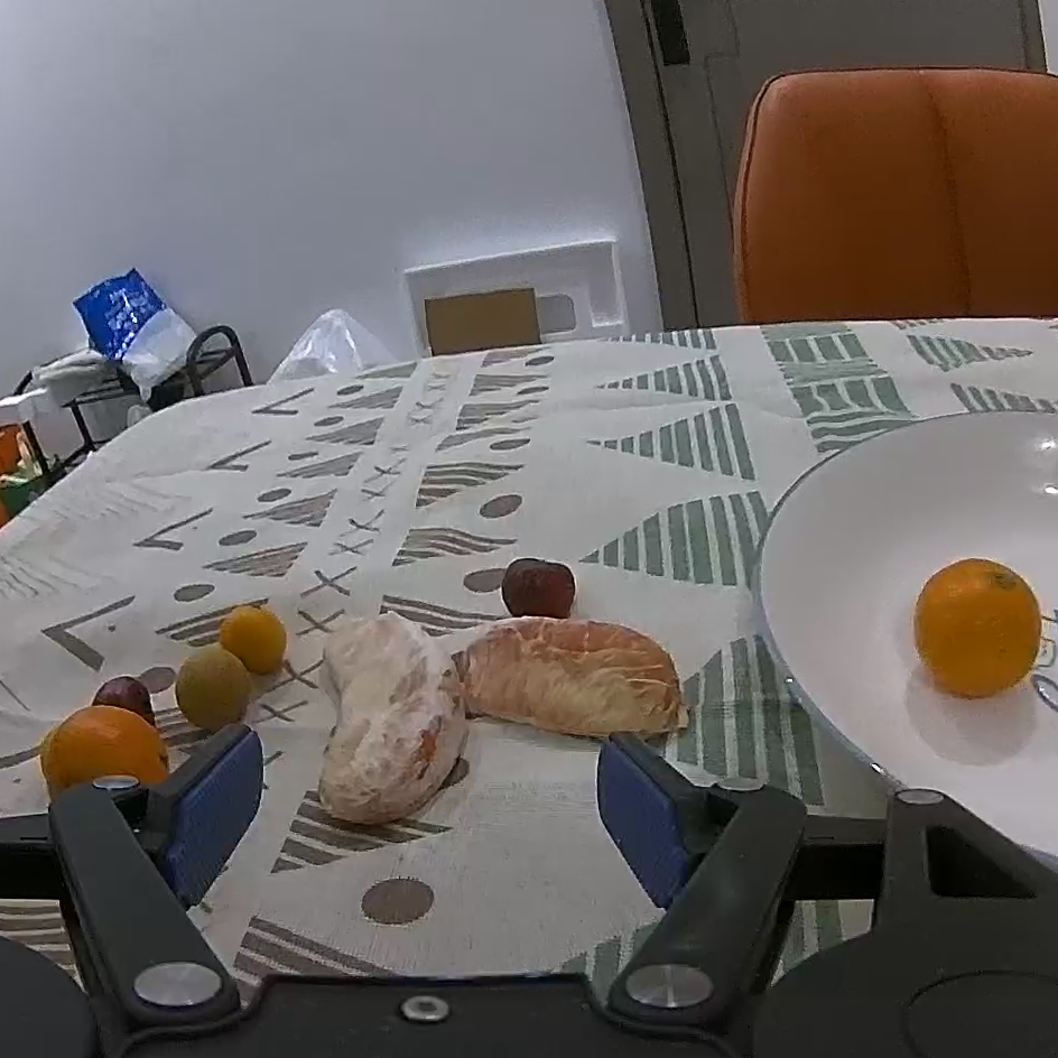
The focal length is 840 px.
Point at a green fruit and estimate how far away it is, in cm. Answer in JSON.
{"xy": [211, 681], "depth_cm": 27.7}
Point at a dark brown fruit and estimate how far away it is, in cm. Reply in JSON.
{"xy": [535, 590], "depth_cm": 28.1}
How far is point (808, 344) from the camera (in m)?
0.44
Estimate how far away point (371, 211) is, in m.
1.73
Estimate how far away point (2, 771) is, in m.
0.28
